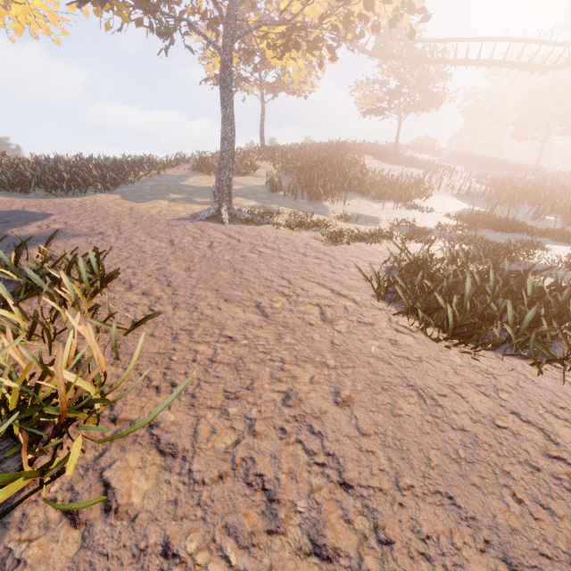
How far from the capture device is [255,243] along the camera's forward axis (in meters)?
9.73

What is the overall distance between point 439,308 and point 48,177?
19.1 m

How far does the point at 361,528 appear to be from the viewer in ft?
8.25

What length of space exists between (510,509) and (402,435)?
3.56 ft

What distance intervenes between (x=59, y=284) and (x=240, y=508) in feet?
14.9

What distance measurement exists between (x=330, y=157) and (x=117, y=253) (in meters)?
26.1

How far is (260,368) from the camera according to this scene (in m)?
4.05

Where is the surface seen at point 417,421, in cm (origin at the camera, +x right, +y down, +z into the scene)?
(163, 168, 352)

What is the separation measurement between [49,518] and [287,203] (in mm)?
15310

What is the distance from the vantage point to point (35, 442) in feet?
9.04

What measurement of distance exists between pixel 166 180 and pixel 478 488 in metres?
20.8

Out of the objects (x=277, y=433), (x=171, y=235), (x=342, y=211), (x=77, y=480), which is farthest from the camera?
(x=342, y=211)

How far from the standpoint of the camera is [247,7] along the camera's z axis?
22.9m

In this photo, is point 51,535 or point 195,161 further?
point 195,161

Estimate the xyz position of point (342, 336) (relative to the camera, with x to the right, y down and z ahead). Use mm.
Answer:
(991, 898, 4996)

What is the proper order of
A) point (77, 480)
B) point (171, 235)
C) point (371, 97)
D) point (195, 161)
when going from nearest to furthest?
1. point (77, 480)
2. point (171, 235)
3. point (195, 161)
4. point (371, 97)

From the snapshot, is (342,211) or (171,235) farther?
(342,211)

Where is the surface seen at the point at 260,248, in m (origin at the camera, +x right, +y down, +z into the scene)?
(-0.82, -1.20, 9.25)

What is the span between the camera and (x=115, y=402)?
326 centimetres

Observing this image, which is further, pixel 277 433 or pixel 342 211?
pixel 342 211

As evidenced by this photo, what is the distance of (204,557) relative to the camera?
222 cm

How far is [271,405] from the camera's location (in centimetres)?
347

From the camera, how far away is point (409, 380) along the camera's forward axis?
4.13 meters
